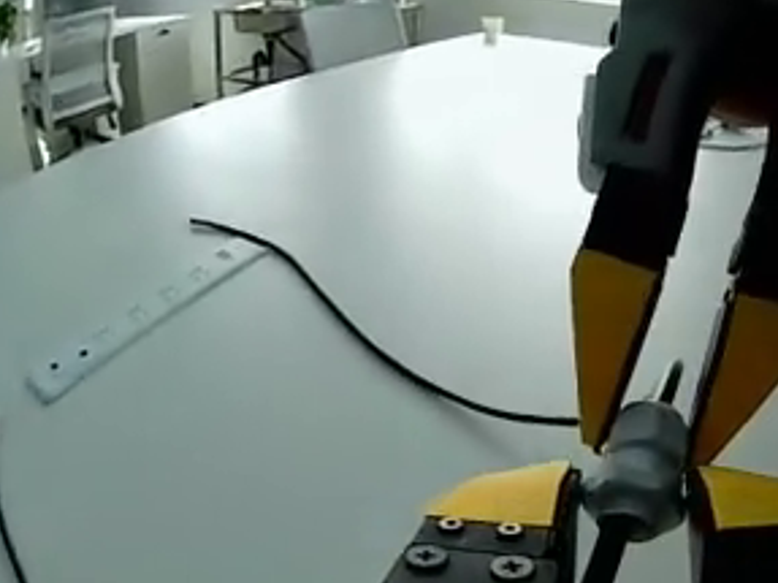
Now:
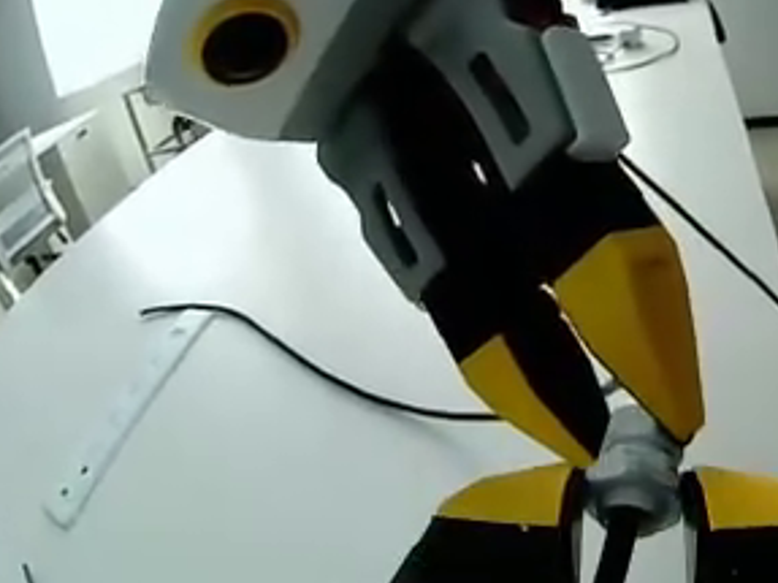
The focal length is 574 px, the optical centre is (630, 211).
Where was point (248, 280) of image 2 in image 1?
[306, 229]
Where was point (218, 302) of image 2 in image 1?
[272, 240]
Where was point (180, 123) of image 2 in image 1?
[260, 58]
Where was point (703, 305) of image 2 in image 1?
hidden
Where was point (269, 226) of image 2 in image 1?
[340, 184]
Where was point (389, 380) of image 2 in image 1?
[434, 372]
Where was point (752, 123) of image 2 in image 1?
out of view
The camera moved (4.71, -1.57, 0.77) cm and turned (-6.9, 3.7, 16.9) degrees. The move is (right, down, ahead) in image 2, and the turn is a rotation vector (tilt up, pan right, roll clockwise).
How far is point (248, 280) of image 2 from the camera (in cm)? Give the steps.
In image 1: (306, 229)
Lens distortion: too large to triangulate
Estimated depth ≈ 53.9 cm
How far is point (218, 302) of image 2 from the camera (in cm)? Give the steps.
In image 1: (272, 240)
Lens distortion: too large to triangulate
Estimated depth ≈ 50.8 cm
